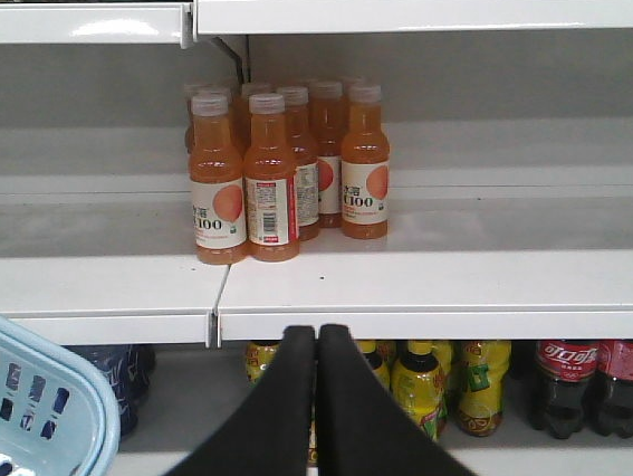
**What depth does the camera see the surface at (8,391) at?**
36.9 cm.

**how far is the surface at (163,152) from the surface at (392,251) in real life**
39.9 cm.

**Depth-wise, which is further back, the surface at (375,67) or the surface at (451,310)?**
The surface at (375,67).

**which of the surface at (607,296) and the surface at (163,152) does the camera see from farther away**
The surface at (163,152).

**Are the camera and the surface at (392,251) separated by more than 42 cm? True or false?**
True.

**depth of the surface at (540,102)**
83.1 cm.

**The surface at (8,391) is how far from the surface at (540,102)?**
77.3 cm.

